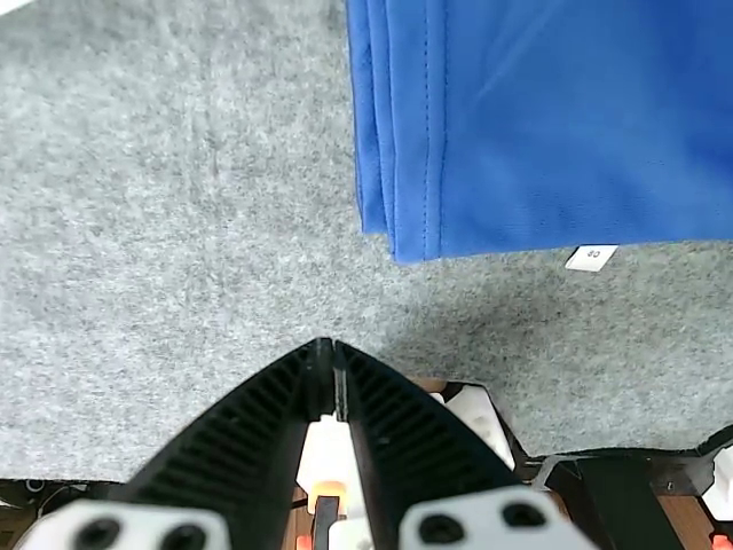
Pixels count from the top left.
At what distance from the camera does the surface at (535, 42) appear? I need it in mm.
Seen from the camera, the surface at (535, 42) lies at a depth of 151 mm.
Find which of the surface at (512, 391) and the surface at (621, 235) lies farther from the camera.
Between the surface at (621, 235) and the surface at (512, 391), the one that lies farther from the camera is the surface at (512, 391).
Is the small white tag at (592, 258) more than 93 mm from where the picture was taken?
yes
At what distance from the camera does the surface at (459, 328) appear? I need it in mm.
The z-distance from the camera to the surface at (459, 328) is 219 mm.
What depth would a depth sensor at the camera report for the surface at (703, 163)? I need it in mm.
The picture puts the surface at (703, 163) at a depth of 168 mm.
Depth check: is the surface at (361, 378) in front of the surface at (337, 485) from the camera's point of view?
yes
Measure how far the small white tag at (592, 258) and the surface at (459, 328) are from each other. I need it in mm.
Going straight from the small white tag at (592, 258) to the surface at (459, 328) covers 58 mm.
